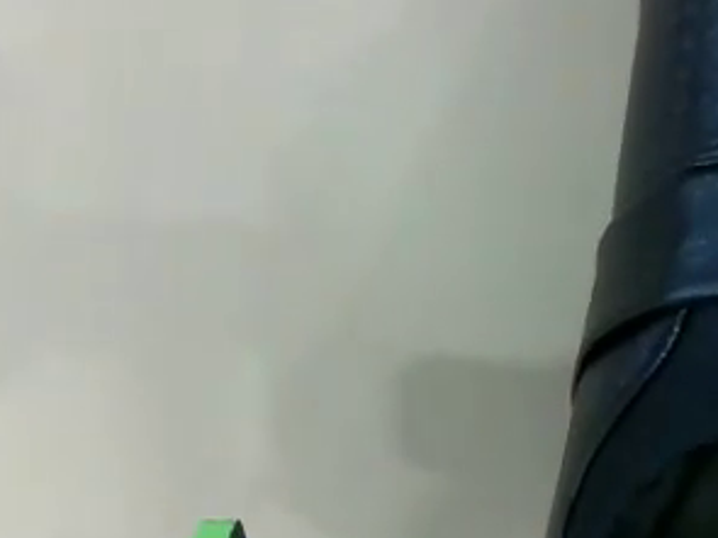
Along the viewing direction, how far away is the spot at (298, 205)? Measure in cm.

21.9

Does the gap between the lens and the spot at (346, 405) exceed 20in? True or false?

false

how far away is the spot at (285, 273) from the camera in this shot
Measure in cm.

22.4

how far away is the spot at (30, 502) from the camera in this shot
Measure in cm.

26.5

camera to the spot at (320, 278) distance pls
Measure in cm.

22.2

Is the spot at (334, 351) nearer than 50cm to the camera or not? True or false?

true

